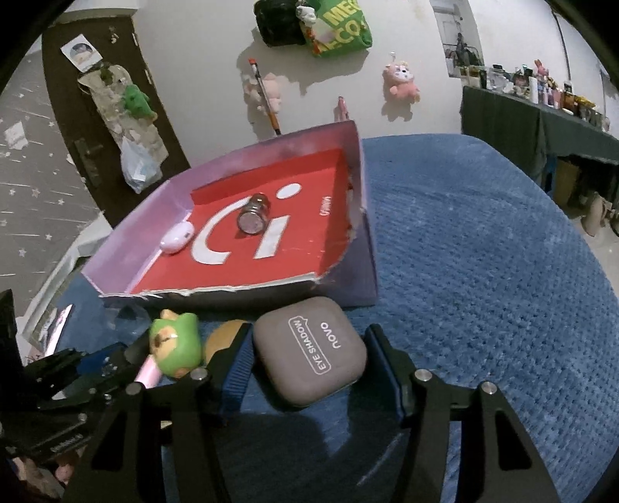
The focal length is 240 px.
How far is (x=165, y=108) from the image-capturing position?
106.9 cm

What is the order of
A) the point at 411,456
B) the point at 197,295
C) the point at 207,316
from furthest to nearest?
the point at 207,316
the point at 197,295
the point at 411,456

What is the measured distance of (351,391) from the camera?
0.110 meters

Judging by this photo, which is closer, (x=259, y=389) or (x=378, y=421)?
(x=378, y=421)

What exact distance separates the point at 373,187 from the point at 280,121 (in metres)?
1.252

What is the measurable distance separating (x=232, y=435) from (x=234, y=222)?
236 mm

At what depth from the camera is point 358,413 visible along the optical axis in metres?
0.100

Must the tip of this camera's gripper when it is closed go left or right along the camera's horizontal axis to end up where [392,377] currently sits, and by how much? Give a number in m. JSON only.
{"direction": "right", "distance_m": 0.029}

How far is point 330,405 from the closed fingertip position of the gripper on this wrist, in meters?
0.041

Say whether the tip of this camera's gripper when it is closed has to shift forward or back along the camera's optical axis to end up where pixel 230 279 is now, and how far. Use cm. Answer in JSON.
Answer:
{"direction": "forward", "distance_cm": 6.9}

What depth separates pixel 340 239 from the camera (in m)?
0.189

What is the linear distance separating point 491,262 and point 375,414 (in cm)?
12.9

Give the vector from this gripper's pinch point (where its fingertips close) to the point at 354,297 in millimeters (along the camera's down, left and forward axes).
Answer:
(-20, -25, 6)

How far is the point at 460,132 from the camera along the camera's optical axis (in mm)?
1103

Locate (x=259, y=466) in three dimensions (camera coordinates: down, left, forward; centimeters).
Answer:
(10.3, 2.6, 9.0)

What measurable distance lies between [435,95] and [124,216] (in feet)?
5.857

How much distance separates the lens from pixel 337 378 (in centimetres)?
9.5

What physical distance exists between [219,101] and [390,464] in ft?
5.242

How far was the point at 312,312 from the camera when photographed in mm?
114

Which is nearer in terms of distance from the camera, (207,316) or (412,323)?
(412,323)

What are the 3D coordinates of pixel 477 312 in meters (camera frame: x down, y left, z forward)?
(0.026, -0.100, 0.115)

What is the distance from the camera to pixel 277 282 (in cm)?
12.3

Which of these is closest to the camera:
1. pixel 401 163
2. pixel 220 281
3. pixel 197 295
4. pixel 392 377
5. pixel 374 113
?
pixel 392 377

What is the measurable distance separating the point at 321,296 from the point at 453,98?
5.217ft

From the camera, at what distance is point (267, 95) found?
99.6cm

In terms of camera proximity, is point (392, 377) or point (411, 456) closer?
point (411, 456)

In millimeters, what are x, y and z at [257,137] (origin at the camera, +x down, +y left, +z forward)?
(-803, 327, 1275)
